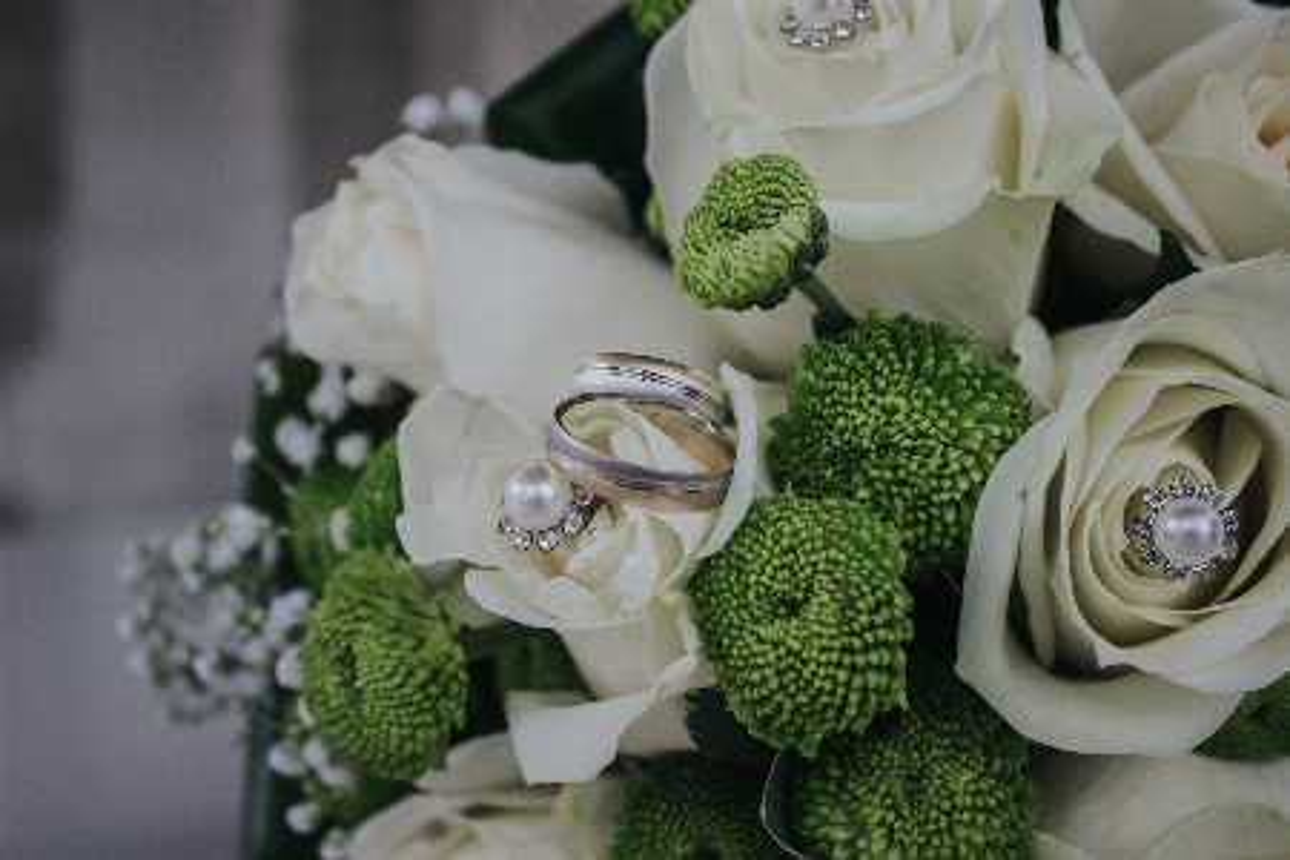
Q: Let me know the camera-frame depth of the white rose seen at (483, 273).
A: approximately 26.3 centimeters
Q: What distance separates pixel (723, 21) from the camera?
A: approximately 24.1 centimeters
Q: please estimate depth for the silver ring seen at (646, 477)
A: approximately 22.3 centimeters
